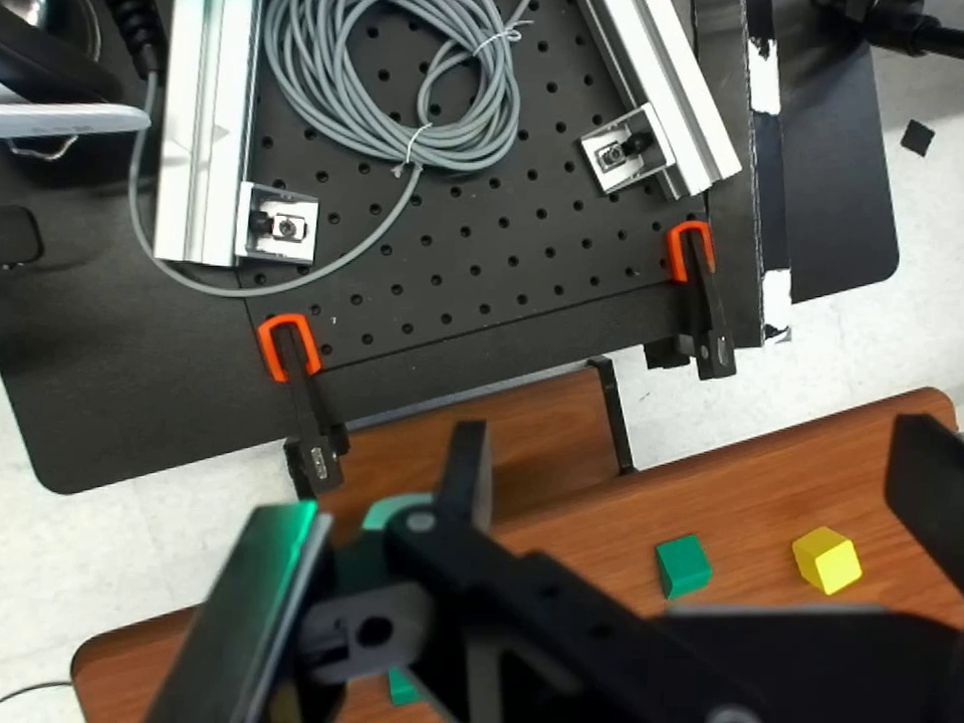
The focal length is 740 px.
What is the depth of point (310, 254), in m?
0.426
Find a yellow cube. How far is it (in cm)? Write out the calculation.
Pixel: (827, 560)
Opposite edges: (801, 575), (854, 544)
Apparent span = √((854 - 801)² + (575 - 544)²) = 61 px
Real span ≈ 4.2 cm
Depth = focal length × real span / apparent span = 740 × 4.2 / 61 = 51.0 cm
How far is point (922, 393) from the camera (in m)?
0.548
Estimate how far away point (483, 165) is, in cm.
43.5
